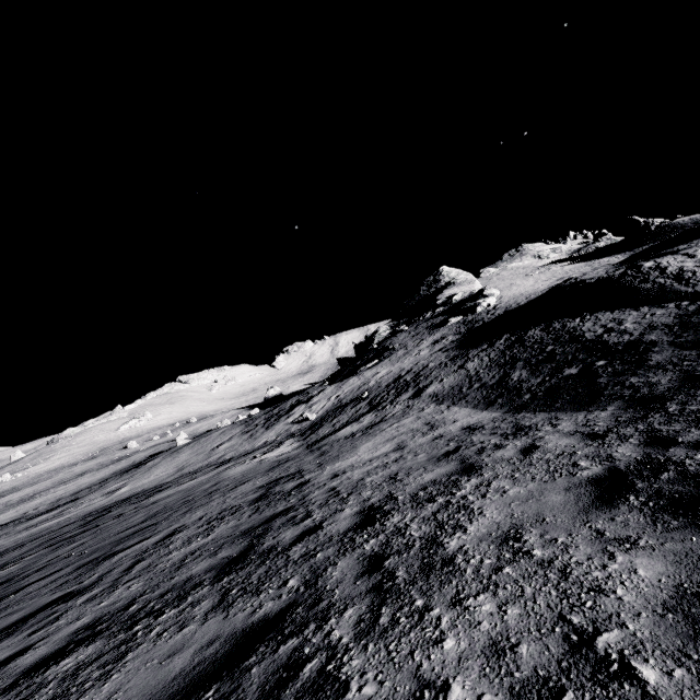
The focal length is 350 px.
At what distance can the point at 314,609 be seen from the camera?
3262 millimetres

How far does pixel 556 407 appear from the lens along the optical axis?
9.33 meters

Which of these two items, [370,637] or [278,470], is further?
[278,470]

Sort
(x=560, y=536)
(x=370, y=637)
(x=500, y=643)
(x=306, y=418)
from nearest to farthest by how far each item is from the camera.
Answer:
(x=500, y=643), (x=370, y=637), (x=560, y=536), (x=306, y=418)

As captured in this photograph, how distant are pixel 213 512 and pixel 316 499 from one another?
144 inches

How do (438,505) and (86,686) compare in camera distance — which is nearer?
(86,686)

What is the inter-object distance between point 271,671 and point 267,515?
198 inches

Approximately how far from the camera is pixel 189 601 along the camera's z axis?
445cm

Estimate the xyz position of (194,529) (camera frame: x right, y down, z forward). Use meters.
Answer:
(-3.62, 4.18, 8.12)

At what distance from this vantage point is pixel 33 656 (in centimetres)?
441

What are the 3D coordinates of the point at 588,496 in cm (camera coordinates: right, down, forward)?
(261, 159, 382)

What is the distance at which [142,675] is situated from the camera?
10.4 feet

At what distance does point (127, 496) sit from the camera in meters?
23.2

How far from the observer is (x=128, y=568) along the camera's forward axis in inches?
269

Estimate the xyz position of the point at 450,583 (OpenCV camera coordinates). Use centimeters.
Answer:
(85, 198, 297)

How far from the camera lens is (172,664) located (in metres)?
3.19

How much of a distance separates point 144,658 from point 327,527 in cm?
258

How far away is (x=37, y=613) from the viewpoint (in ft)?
19.9

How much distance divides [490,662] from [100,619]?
5475 mm

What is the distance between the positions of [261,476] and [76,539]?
7025mm

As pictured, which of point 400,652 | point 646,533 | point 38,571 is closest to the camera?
point 400,652

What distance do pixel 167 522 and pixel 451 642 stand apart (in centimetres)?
1002

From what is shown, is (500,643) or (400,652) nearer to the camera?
(500,643)
